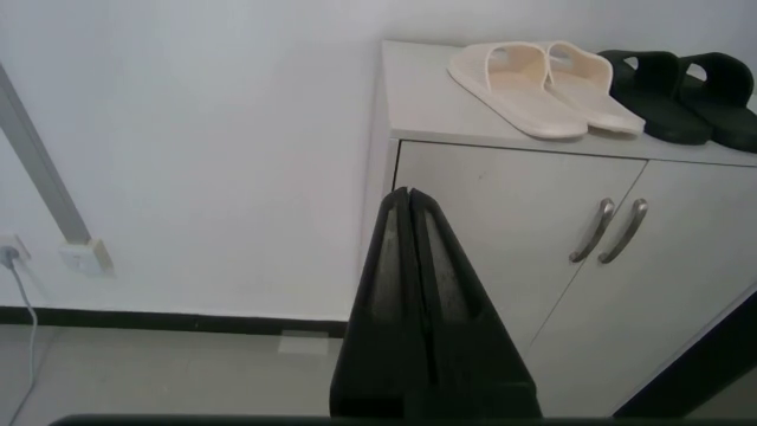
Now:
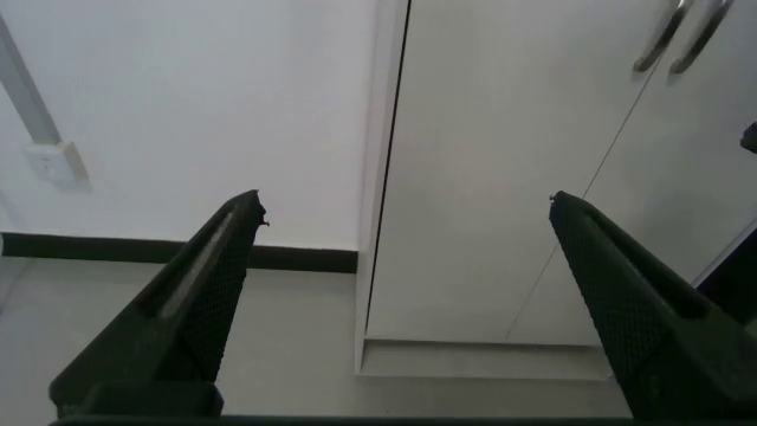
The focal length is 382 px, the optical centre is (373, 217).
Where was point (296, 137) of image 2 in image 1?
[297, 237]
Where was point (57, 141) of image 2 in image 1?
[87, 240]
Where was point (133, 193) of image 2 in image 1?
[152, 277]
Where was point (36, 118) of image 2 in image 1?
[70, 226]
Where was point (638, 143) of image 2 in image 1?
[578, 299]
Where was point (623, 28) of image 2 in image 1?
[560, 238]
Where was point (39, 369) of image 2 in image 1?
out of view
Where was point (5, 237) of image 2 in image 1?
[36, 311]
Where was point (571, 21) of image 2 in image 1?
[518, 236]
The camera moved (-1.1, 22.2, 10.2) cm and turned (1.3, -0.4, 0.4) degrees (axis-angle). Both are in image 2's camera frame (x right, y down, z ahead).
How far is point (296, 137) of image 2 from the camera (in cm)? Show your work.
Match in image 1: (297, 237)
Lens distortion: small
Corrected for the turn = (297, 237) rotated by (-1.3, 0.4, -0.4) degrees = (300, 246)
Disparity in y = 246 - 137 = 109 px
Pixels from centre = 246 - 217 = 29 px
Depth = (focal length * move down - pixels from centre * move ahead) / disparity = (382 * 22.2 - 29 * 10.2) / 109 = (8480.4 - 295.8) / 109 = 8184.6 / 109 = 75.1 cm
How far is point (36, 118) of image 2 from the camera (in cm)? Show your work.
Match in image 1: (70, 226)
Lens distortion: small
Corrected for the turn = (70, 226) rotated by (-1.3, 0.4, -0.4) degrees = (74, 237)
Disparity in y = 237 - 118 = 119 px
Pixels from centre = 237 - 217 = 20 px
Depth = (focal length * move down - pixels from centre * move ahead) / disparity = (382 * 22.2 - 20 * 10.2) / 119 = (8480.4 - 204) / 119 = 8276.4 / 119 = 69.5 cm
